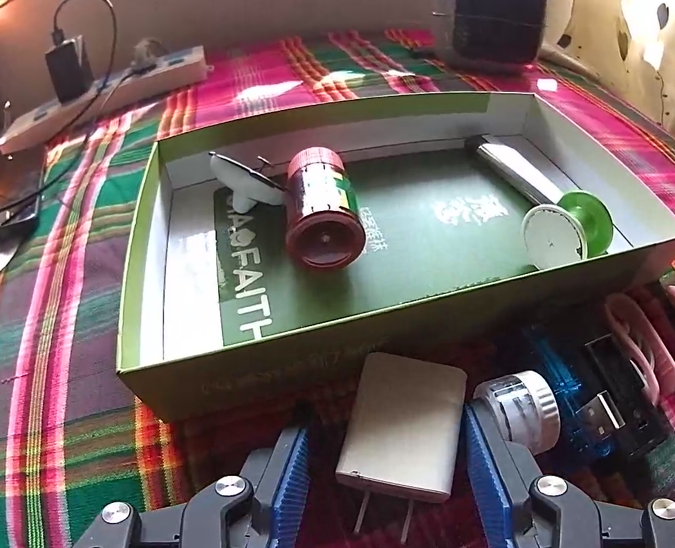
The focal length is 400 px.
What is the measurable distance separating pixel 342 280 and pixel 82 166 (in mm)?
249

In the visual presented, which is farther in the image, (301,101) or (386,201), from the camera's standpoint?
(301,101)

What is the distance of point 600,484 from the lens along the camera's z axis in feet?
0.324

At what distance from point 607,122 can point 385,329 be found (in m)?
0.344

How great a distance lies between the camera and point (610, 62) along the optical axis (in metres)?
0.450

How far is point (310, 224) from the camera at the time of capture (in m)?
0.147

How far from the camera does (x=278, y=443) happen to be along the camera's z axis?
0.095m

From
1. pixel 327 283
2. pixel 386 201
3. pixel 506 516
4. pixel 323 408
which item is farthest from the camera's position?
pixel 386 201

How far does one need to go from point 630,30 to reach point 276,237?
24.43 inches

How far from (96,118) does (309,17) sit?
31.0 centimetres

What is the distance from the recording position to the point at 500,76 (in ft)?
1.166

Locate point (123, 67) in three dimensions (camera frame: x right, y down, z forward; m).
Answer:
(-0.309, -0.294, 0.447)

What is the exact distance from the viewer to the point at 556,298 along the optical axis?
5.15 inches

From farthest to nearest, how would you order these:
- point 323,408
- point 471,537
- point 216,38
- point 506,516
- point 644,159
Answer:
point 216,38 → point 644,159 → point 323,408 → point 471,537 → point 506,516

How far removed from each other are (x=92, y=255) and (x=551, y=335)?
0.725ft

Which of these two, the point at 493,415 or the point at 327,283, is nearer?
the point at 493,415

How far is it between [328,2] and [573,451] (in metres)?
0.568

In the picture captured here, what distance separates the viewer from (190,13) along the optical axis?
42.7cm

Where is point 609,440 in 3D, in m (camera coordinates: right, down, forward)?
(0.083, 0.051, 0.093)

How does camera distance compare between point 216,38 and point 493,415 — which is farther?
point 216,38

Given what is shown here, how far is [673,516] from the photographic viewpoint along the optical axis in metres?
0.047

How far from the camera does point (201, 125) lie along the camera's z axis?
0.276 meters

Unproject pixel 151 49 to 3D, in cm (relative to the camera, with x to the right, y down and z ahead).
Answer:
(-22.2, -26.1, 37.0)
